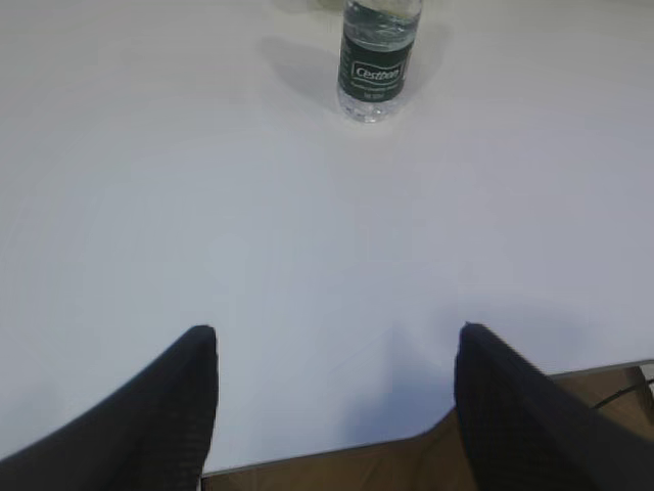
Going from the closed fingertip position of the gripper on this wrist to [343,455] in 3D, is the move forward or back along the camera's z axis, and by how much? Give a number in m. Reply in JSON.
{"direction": "forward", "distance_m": 0.195}

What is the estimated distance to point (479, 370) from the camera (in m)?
0.10

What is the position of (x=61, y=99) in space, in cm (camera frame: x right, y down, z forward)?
(-23.7, -11.5, 45.4)

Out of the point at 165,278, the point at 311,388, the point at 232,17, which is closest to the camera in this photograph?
the point at 311,388

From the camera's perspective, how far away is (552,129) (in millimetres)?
457

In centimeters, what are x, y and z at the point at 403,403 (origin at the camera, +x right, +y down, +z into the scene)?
(4.9, 11.3, 32.7)

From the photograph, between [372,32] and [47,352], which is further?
[372,32]

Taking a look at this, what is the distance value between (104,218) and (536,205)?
0.34 metres

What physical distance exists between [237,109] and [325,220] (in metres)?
0.14

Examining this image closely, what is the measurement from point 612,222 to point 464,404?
35.9 cm

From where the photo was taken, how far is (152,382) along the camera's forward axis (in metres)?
0.09

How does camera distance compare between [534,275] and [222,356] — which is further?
[534,275]

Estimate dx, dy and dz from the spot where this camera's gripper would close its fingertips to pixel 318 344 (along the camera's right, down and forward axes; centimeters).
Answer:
(-0.8, 4.7, 22.4)

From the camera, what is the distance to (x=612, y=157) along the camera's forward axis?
443 mm

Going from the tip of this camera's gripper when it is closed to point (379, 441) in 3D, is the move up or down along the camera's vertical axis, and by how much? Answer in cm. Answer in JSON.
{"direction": "down", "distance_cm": 10.1}

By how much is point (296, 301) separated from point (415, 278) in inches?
3.53

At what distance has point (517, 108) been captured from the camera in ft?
1.54

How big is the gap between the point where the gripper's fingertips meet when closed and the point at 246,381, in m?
0.23

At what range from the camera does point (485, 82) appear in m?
0.49

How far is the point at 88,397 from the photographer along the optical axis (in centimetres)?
32.2

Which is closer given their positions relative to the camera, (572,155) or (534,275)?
(534,275)

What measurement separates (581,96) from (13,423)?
526 millimetres

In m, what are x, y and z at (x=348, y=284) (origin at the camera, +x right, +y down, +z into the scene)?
(0.016, 0.041, 0.369)

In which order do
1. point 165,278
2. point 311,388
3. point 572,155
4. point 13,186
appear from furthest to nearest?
point 572,155
point 13,186
point 165,278
point 311,388

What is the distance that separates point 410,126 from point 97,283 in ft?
0.94

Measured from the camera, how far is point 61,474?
64mm

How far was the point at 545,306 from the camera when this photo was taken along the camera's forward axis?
366 millimetres
